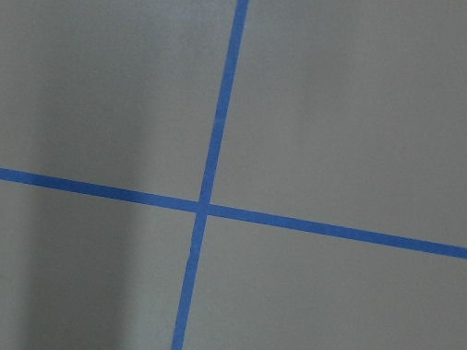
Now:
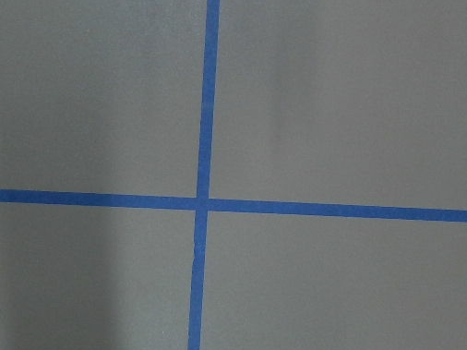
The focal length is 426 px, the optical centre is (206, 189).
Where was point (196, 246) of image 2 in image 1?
[192, 245]
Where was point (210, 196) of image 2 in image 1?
[211, 202]
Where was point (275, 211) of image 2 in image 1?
[268, 223]
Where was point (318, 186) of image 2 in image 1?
[310, 205]
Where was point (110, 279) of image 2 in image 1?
[112, 264]
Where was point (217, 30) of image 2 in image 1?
[236, 54]
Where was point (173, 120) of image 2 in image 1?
[186, 129]
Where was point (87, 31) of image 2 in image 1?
[120, 42]
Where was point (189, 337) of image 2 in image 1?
[176, 327]
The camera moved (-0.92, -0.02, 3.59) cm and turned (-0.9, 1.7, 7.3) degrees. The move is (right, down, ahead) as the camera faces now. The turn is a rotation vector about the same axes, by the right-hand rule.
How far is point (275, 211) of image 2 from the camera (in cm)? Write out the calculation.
Same point in image 1: (268, 223)
Lens distortion: small
Corrected for the turn = (268, 223) rotated by (0.9, -1.7, -7.3) degrees = (258, 209)
Disparity in x = 258 - 275 = -17 px
Pixels from centre = 258 - 206 = 52 px
Depth = (focal length * move right - pixels from centre * move ahead) / disparity = (426 * (-0.92) - 52 * 3.59) / (-17) = (-391.92 - 186.68) / (-17) = -578.6 / (-17) = 34.0 cm
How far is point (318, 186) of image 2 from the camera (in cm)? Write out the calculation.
Same point in image 1: (310, 205)
Lens distortion: small
Corrected for the turn = (310, 205) rotated by (0.9, -1.7, -7.3) degrees = (297, 186)
Disparity in x = 297 - 318 = -21 px
Pixels from centre = 297 - 206 = 91 px
Depth = (focal length * move right - pixels from centre * move ahead) / disparity = (426 * (-0.92) - 91 * 3.59) / (-21) = (-391.92 - 326.69) / (-21) = -718.61 / (-21) = 34.2 cm
